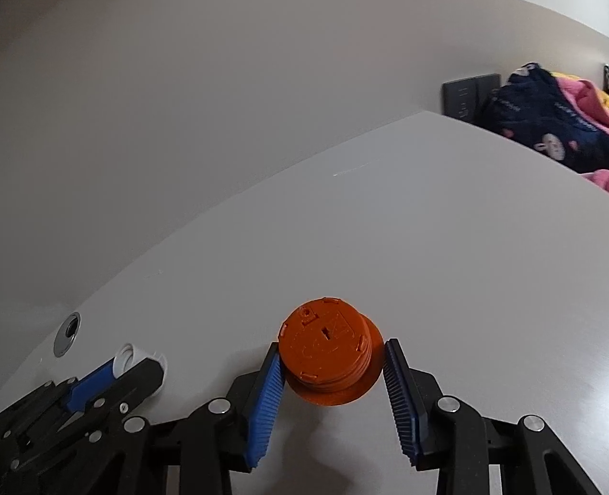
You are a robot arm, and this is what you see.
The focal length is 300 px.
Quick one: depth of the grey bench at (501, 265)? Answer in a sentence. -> The image puts the grey bench at (501, 265) at a depth of 6.7 in.
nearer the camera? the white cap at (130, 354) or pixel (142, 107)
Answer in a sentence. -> In the depth comparison of the white cap at (130, 354) and pixel (142, 107), the closer one is the white cap at (130, 354).
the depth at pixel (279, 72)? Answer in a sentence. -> From where the picture was taken, pixel (279, 72) is about 11.0 in away.
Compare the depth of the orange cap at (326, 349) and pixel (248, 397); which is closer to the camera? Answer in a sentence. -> Weighing the orange cap at (326, 349) against pixel (248, 397) for camera distance, the nearer is pixel (248, 397).
